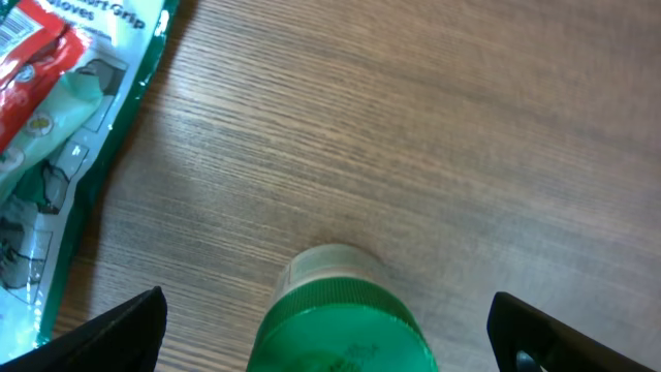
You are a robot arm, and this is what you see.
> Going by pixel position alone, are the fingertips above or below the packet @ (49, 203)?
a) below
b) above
a
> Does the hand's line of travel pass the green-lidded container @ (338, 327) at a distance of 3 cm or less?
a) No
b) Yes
b
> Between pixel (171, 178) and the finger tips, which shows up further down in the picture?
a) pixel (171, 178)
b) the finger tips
b
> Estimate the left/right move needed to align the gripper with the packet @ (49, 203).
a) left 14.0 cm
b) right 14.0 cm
a
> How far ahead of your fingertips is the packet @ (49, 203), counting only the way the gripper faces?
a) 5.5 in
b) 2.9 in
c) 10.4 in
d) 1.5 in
b
